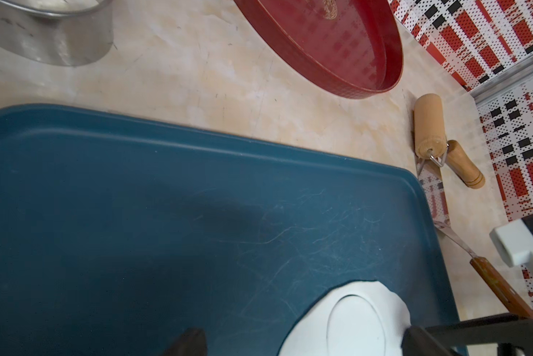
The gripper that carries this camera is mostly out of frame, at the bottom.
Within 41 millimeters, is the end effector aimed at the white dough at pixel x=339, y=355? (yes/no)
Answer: No.
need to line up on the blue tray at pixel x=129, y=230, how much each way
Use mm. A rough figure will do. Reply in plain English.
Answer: Slide 92 millimeters left and 17 millimeters up.
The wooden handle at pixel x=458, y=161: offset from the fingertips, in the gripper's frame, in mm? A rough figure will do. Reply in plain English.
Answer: The gripper should go 253 millimeters right, 33 millimeters down and 317 millimeters forward.
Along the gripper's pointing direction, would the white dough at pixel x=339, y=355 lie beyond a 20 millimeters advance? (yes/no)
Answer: Yes.
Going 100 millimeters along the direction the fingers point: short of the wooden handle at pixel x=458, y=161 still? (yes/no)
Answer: Yes.
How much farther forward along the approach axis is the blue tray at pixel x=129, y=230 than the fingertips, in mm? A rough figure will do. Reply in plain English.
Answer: It's 48 millimeters.
